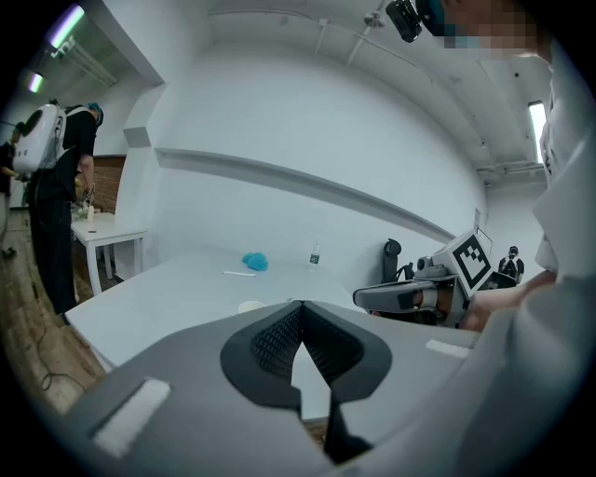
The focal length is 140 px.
Of point (308, 131) and point (272, 312), which has the smaller depth?
(A) point (308, 131) (B) point (272, 312)
B
Give me the direct distance from point (264, 193) to point (226, 245).
(A) 564 mm (B) 177 mm (C) 99 mm (D) 316 mm
A
Tell which is farther away: point (196, 236) or point (343, 310).
(A) point (196, 236) (B) point (343, 310)
A
Depth to point (226, 245), please.
(A) 4278 mm (B) 2228 mm (C) 8211 mm (D) 1161 mm
D
Order point (419, 273) and point (264, 193) by distance to the camera: which is closest?
(A) point (264, 193) (B) point (419, 273)
B
